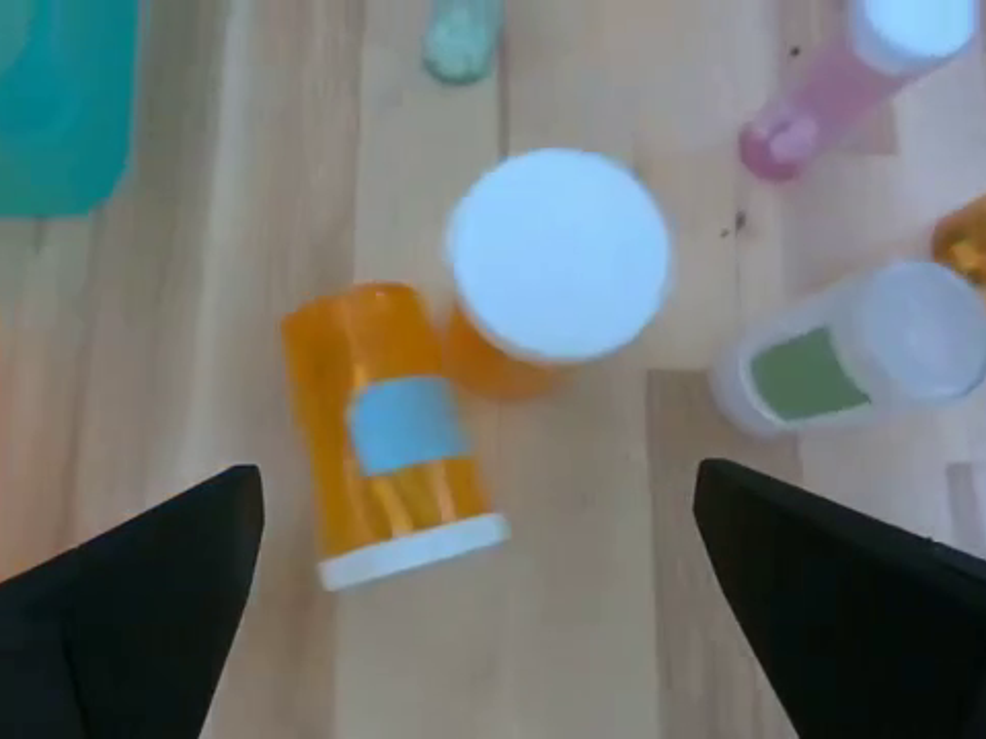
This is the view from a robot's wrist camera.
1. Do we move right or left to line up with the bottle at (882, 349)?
Right
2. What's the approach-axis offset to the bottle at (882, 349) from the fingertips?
36 mm
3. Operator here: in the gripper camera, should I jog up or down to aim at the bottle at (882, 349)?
Up
